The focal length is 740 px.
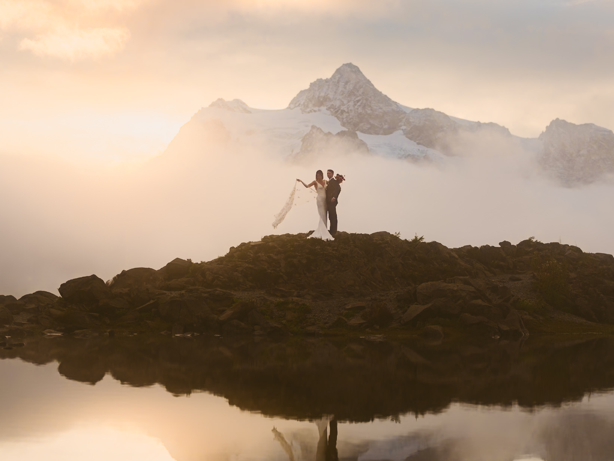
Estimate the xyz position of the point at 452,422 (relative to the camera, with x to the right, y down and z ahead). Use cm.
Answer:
(486, 640, 2433)

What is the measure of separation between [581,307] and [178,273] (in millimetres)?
42646

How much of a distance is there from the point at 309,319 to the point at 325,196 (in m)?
11.5

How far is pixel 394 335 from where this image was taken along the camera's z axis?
61734 mm

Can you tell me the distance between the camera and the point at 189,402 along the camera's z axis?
2850cm

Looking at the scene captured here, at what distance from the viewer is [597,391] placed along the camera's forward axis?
3173cm

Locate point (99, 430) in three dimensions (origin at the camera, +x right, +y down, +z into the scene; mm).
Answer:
(-6461, 6213, 22951)

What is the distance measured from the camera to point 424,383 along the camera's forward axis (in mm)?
34259

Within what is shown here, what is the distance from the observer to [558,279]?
79.0 metres

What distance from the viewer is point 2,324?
65.8 m

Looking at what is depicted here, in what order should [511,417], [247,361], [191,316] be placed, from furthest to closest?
[191,316]
[247,361]
[511,417]

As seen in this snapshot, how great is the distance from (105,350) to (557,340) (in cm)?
3639

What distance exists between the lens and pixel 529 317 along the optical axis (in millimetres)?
71552

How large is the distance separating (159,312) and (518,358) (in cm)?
3322

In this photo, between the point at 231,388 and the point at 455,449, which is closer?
the point at 455,449

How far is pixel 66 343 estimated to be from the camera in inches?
2115

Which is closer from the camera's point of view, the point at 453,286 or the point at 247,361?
the point at 247,361

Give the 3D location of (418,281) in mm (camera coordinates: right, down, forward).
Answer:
(12157, 5595, 79620)

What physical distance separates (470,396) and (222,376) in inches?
492

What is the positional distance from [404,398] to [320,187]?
38743 millimetres

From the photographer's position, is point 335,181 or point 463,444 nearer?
point 463,444

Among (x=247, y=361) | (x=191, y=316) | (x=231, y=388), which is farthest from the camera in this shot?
(x=191, y=316)

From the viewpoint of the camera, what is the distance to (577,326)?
2839 inches
